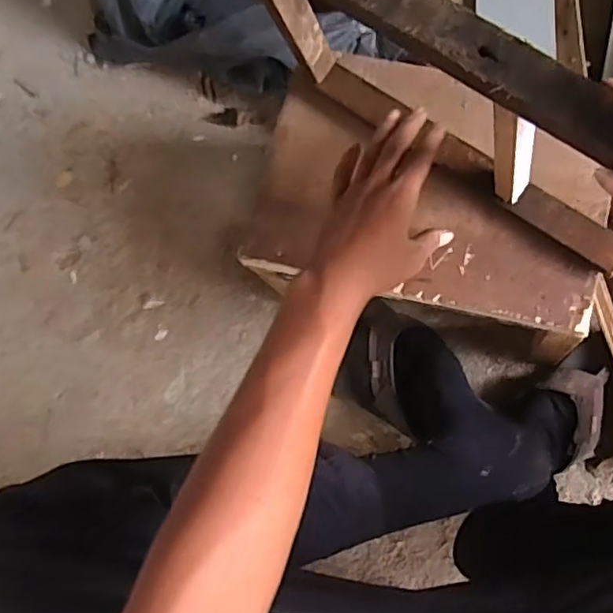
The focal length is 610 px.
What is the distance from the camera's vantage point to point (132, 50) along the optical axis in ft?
2.907

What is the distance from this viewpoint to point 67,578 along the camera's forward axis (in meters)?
0.499

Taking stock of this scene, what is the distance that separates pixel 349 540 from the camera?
1.789ft

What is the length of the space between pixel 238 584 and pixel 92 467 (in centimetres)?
25.2

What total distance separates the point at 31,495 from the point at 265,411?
0.261m

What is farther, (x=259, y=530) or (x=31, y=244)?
(x=31, y=244)

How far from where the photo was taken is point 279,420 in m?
0.377

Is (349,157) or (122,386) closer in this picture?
(349,157)

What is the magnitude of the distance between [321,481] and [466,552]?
186mm

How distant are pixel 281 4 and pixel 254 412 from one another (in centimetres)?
30.4

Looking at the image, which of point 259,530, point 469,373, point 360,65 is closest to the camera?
point 259,530

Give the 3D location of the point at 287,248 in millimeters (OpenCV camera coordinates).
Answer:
(-12, -52, 576)

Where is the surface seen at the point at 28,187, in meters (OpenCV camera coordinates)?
(-0.357, -0.158, 0.913)

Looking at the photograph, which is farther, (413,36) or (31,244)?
(31,244)

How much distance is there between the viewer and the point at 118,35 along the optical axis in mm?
874

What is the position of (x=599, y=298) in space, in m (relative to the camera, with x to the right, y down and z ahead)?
(0.323, -0.009, 0.626)

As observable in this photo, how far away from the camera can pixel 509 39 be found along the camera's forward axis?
0.338m

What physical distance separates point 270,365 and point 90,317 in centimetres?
51.5

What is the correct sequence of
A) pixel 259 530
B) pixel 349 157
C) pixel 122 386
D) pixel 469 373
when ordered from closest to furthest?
pixel 259 530
pixel 349 157
pixel 469 373
pixel 122 386

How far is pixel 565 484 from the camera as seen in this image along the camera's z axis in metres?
0.691

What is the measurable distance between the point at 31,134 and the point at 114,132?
0.114m

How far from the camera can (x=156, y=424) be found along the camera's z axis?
79.1cm

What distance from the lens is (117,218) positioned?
88.2 centimetres
